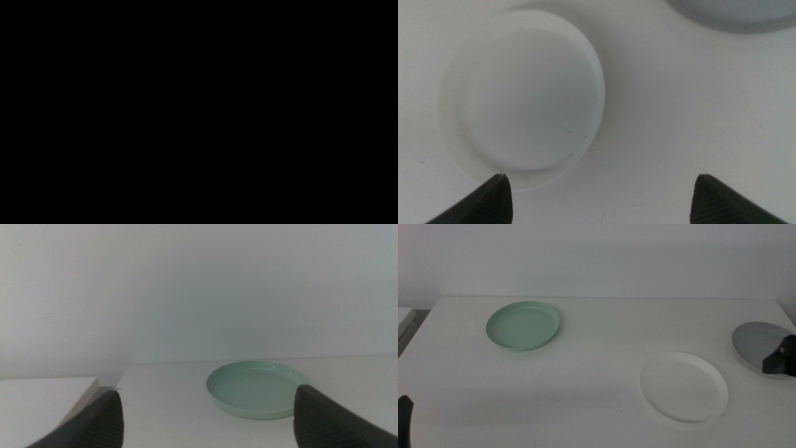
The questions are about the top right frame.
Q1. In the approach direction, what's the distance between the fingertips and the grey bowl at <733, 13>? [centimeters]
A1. Approx. 19.5 cm.

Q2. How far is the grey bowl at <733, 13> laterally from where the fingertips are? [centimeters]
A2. 13.1 cm to the right or so.

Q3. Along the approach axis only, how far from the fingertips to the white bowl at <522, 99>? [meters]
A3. About 0.205 m.

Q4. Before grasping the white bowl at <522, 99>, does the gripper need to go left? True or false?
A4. True.

